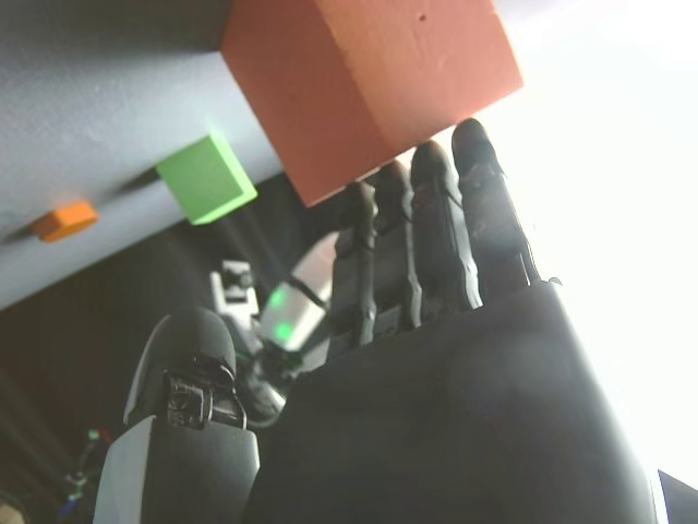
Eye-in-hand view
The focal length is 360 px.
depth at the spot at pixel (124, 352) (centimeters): 67.1
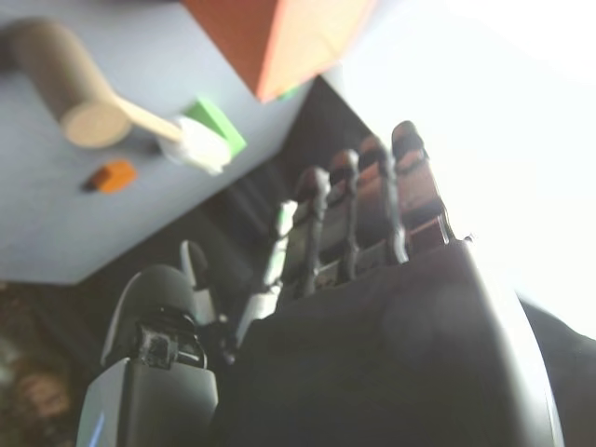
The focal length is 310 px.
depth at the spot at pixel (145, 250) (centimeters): 73.5
